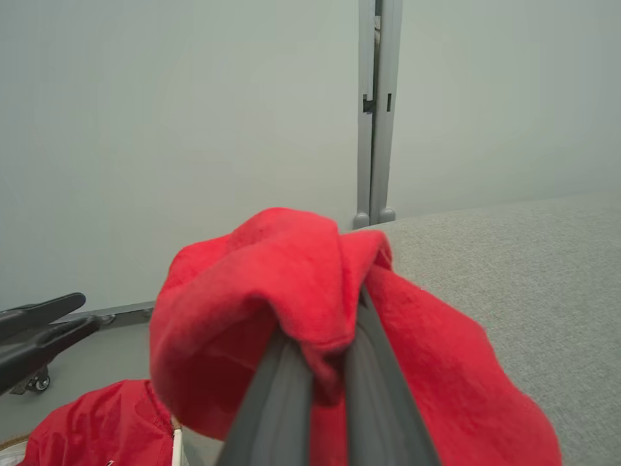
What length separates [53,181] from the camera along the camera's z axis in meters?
0.597

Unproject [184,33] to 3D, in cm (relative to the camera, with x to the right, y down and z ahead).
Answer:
(-21.2, -33.6, 52.7)

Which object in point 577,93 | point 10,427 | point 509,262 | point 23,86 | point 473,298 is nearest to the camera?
point 473,298

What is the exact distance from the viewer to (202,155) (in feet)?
2.068

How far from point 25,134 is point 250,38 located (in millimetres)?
434

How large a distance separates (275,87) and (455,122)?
403 mm

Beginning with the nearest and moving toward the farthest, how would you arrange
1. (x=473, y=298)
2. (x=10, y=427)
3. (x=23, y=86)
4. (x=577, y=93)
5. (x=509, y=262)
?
(x=473, y=298), (x=509, y=262), (x=23, y=86), (x=10, y=427), (x=577, y=93)

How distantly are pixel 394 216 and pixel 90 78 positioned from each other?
2.185 ft

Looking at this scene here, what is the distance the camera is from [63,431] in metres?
0.418

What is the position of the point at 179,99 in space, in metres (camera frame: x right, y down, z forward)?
(-0.237, -0.242, 0.574)

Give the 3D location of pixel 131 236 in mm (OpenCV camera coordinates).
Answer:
(-381, 8, 680)

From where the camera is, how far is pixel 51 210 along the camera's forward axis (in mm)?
622

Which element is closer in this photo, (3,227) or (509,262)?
(509,262)

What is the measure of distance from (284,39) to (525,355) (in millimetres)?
587

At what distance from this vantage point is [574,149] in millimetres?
783

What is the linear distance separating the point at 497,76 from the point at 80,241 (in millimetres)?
952

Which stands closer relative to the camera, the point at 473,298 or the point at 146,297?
the point at 473,298

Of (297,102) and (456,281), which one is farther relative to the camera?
(297,102)

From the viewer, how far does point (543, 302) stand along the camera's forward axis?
291mm

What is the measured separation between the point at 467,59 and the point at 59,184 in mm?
844

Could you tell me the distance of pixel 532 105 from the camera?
0.704 metres

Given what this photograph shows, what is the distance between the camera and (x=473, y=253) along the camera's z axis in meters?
0.370

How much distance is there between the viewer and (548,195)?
83.8 cm
